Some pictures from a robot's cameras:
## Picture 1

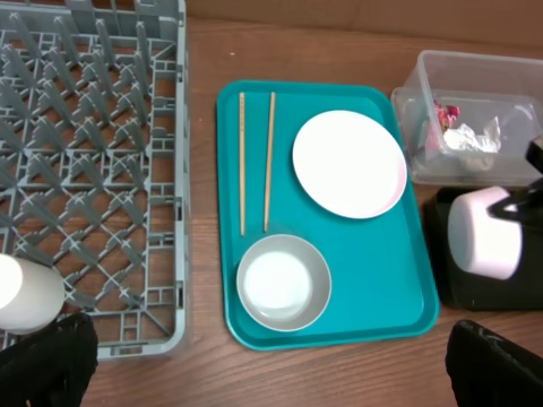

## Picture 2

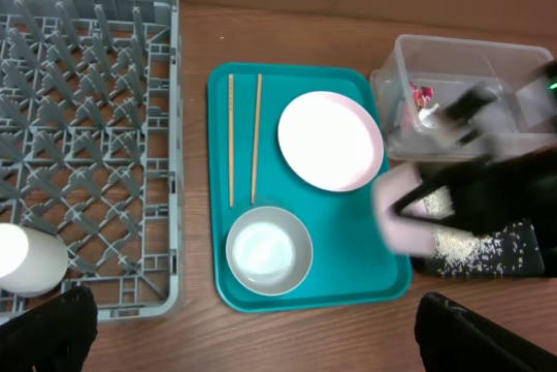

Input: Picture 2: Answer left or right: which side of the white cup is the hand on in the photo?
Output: Right
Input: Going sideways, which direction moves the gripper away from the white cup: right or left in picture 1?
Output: Right
